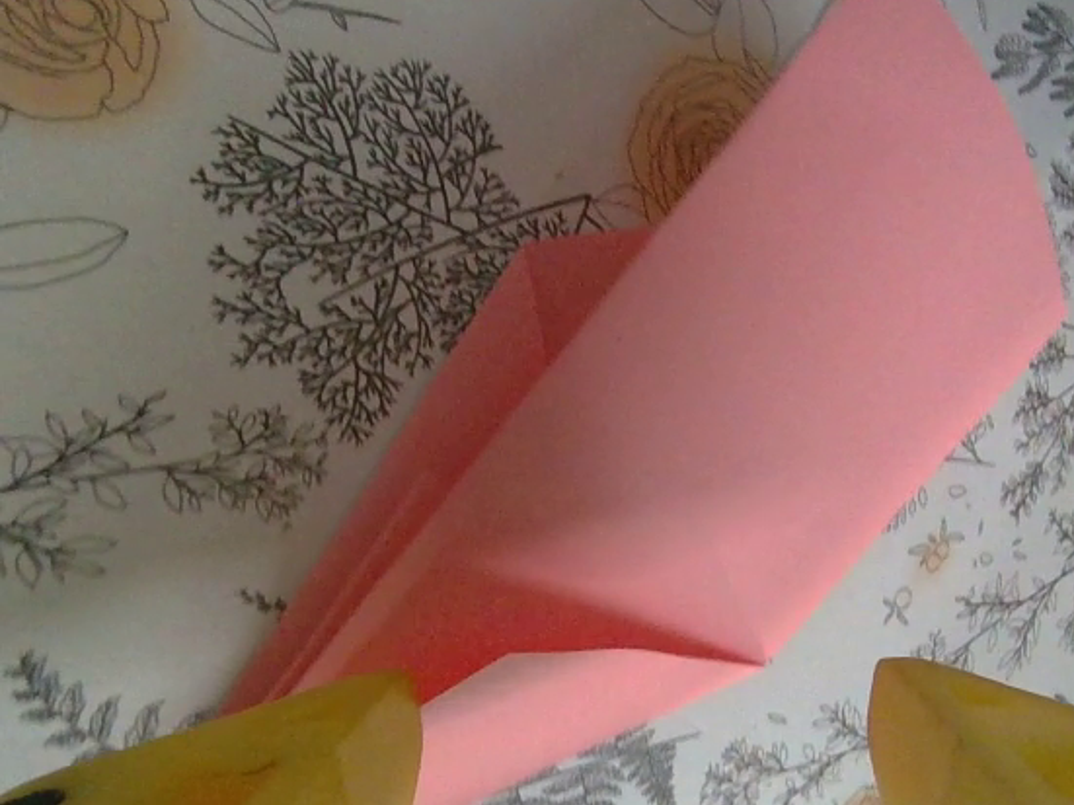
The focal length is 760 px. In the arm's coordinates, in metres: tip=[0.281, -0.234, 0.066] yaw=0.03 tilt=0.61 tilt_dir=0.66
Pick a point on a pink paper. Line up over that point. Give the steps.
Pink paper: at (704, 476)
Spot straight below the gripper: (527, 608)
Error right in the picture ≈ 0.033 m
Error up in the picture ≈ 0.020 m
Picture right, in the arm's axes = (cos(yaw), sin(yaw)) = (cos(0.03), sin(0.03)) = (1.000, 0.030)
Picture up, in the arm's axes = (-sin(yaw), cos(yaw)) = (-0.030, 1.000)
Move = error right · picture right + error up · picture up = 0.033 · (1.000, 0.030) + 0.020 · (-0.030, 1.000) = (0.032, 0.021) m
Goal = tip + move = (0.281, -0.234) + (0.032, 0.021) = (0.313, -0.213) m
Length of the move = √(0.032² + 0.021²) = 0.038 m
Already lined up (within 0.02 m)? 0.038 ≥ 0.02, so no
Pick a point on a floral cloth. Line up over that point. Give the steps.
Floral cloth: at (279, 164)
Spot straight below the gripper: (527, 608)
Error right in the picture ≈ -0.034 m
Error up in the picture ≈ 0.072 m
Picture right, in the arm's axes = (cos(yaw), sin(yaw)) = (cos(0.03), sin(0.03)) = (1.000, 0.030)
Picture up, in the arm's axes = (-sin(yaw), cos(yaw)) = (-0.030, 1.000)
Move = error right · picture right + error up · picture up = -0.034 · (1.000, 0.030) + 0.072 · (-0.030, 1.000) = (-0.036, 0.071) m
Goal = tip + move = (0.281, -0.234) + (-0.036, 0.071) = (0.245, -0.163) m
Length of the move = √((-0.036)² + 0.071²) = 0.080 m
Already lined up (within 0.02 m)? 0.080 ≥ 0.02, so no
